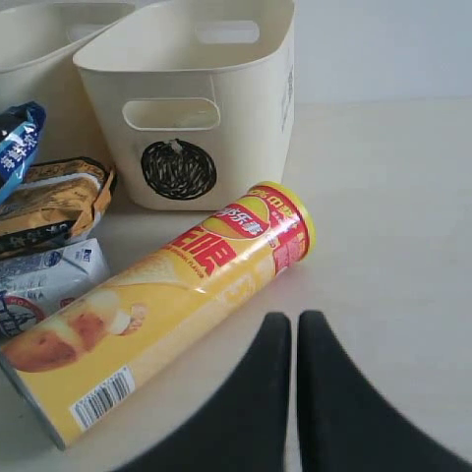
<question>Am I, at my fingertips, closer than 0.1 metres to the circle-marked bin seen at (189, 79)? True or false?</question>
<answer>false</answer>
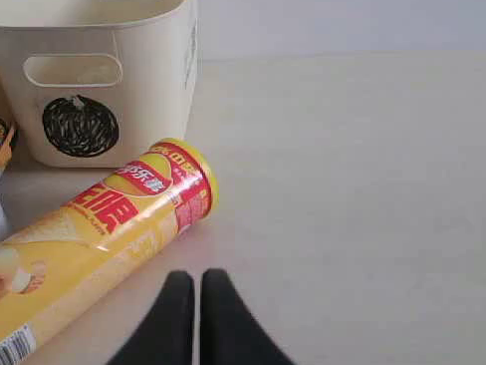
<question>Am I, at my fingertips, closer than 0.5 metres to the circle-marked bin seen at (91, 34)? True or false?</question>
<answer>true</answer>
